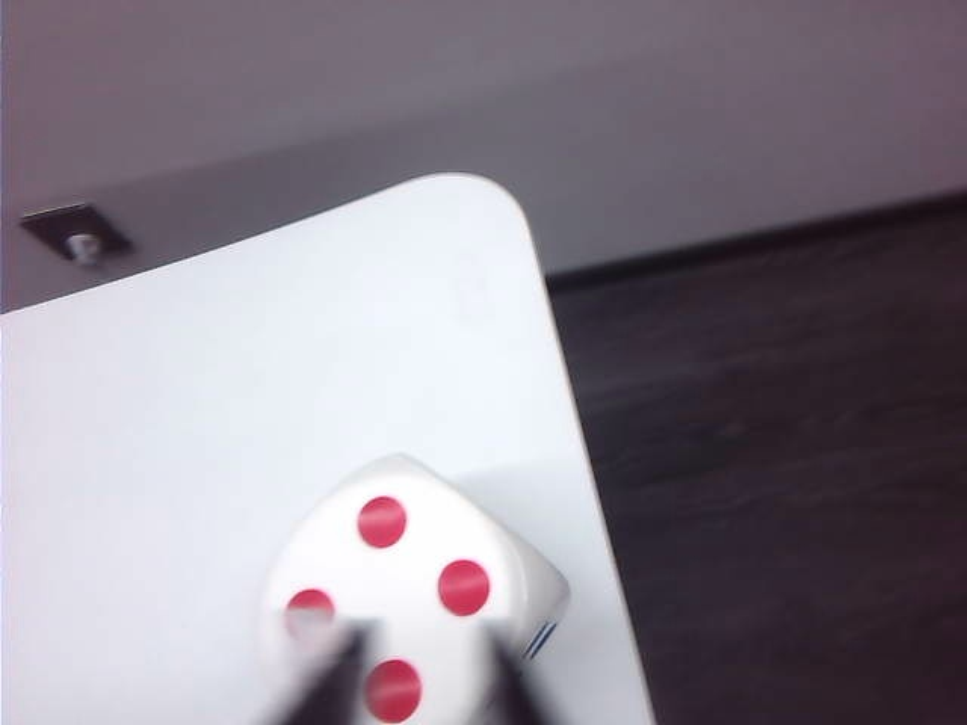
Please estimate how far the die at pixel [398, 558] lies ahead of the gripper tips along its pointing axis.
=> 90 millimeters
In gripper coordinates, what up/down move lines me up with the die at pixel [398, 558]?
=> down 85 millimeters
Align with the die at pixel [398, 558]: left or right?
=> left
